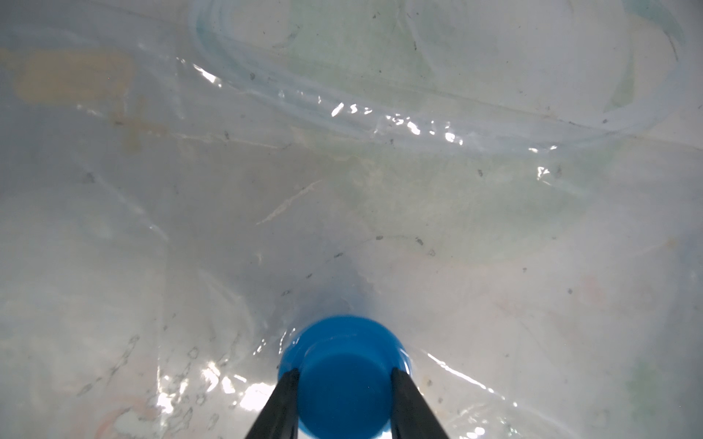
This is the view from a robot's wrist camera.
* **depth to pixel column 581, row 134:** 0.136 m
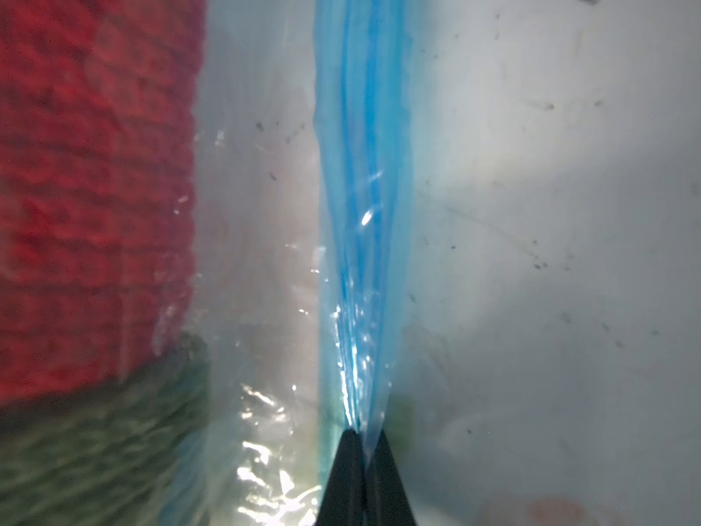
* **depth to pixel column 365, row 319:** 0.093 m
